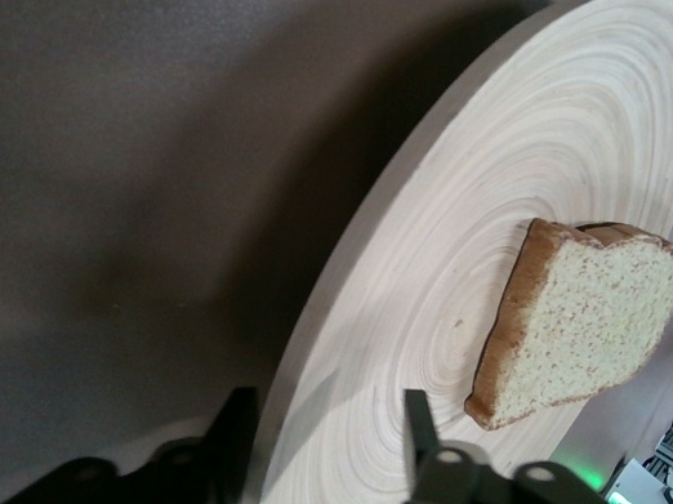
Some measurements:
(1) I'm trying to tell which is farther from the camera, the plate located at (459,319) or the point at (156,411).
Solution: plate located at (459,319)
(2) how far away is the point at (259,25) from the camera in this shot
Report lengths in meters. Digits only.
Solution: 0.123
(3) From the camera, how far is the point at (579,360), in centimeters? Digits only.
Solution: 28.1
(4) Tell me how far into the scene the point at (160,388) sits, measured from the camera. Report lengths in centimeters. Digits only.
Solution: 14.9
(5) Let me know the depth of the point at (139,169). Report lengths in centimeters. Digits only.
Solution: 11.9
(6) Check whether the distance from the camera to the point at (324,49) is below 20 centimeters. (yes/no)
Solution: yes
